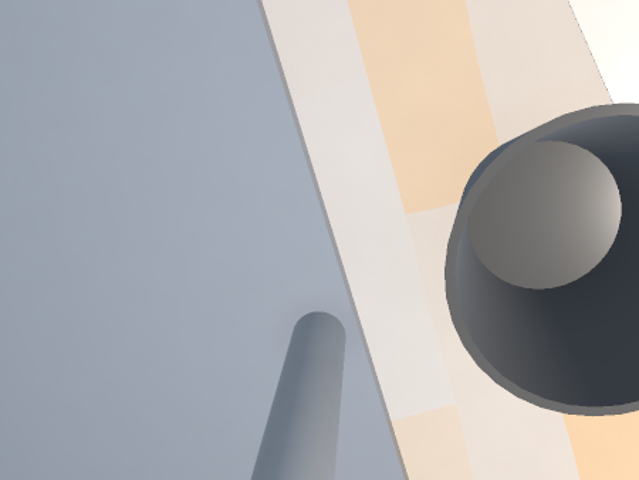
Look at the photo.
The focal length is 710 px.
[request] Which one is more distant from the lens: pixel <260, 152> or the cup located at <609, 259>?
[reply] pixel <260, 152>
[request] Tell me the distance from the viewpoint to pixel <259, 422>. Roughly is fine.
[reply] ~1229 millimetres
[request] What distance is pixel <146, 470> from the camera at? Roughly is fine.
[reply] ~1266 millimetres
[request] I'm trying to figure out if pixel <611, 27> or pixel <254, 151> is closer to the camera. Which?
[reply] pixel <611, 27>
[request] Give the 3D distance separating the cup located at <609, 259> and pixel <146, 470>. Roughly is fine.
[reply] ~1163 millimetres
